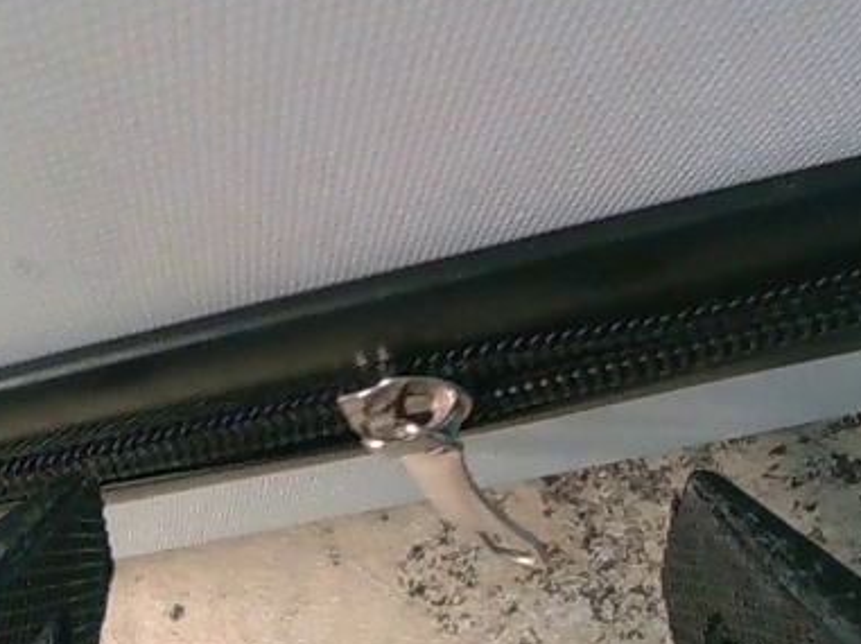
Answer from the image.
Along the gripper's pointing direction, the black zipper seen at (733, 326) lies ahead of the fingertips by 2.6 cm.
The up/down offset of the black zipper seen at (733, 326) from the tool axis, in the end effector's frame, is 0.8 cm up.
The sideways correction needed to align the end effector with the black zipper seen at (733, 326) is 4.5 cm right.
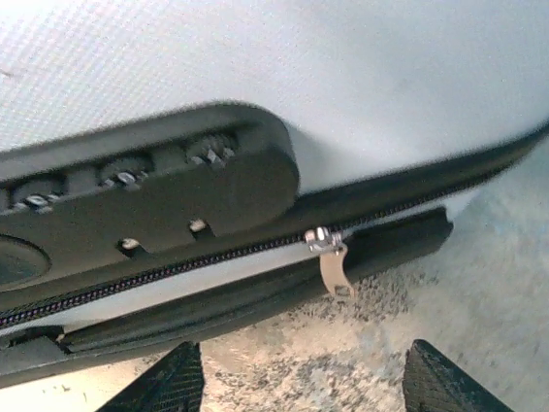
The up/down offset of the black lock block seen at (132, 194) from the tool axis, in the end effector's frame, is 4.6 cm up.
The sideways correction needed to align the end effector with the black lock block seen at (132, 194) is 3.3 cm left.
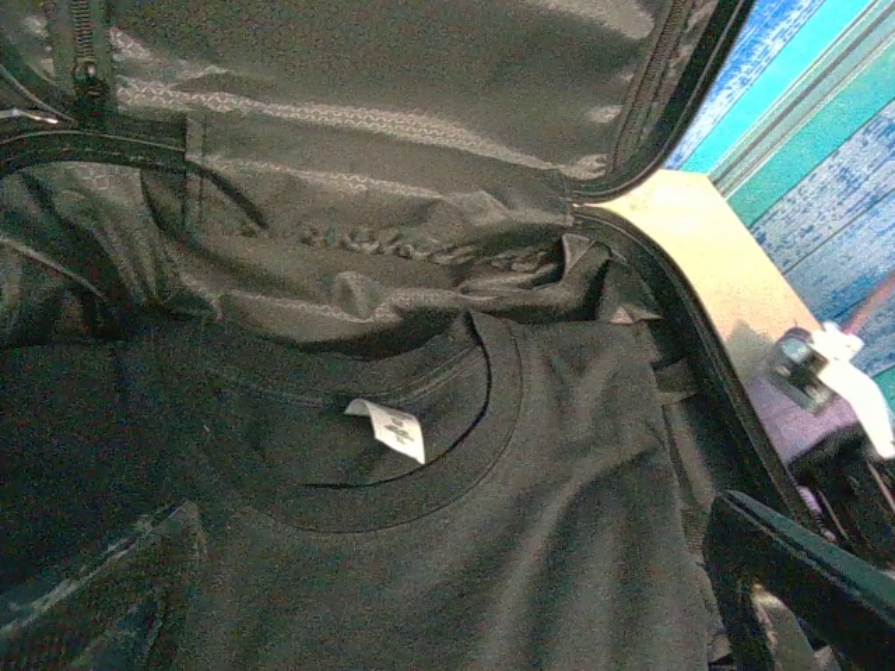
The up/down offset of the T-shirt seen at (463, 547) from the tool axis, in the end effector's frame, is 12.5 cm down.
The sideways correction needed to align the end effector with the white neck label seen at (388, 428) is 2.9 cm left.
